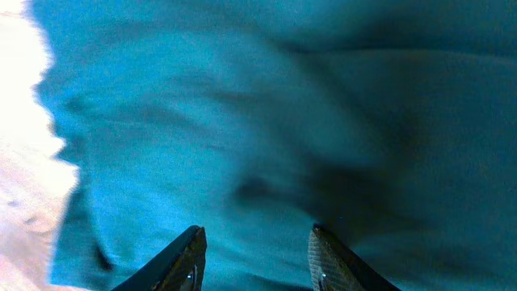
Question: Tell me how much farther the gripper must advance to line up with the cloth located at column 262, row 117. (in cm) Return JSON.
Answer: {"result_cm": 3.8}

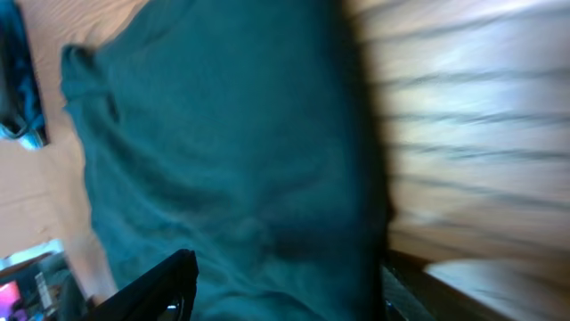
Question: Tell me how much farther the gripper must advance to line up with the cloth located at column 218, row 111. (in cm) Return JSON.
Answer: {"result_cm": 5.3}

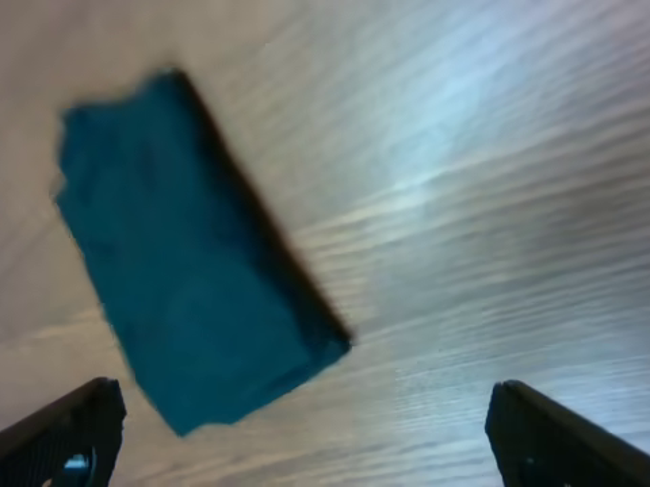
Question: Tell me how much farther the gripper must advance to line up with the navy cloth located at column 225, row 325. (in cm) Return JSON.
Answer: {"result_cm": 17.5}

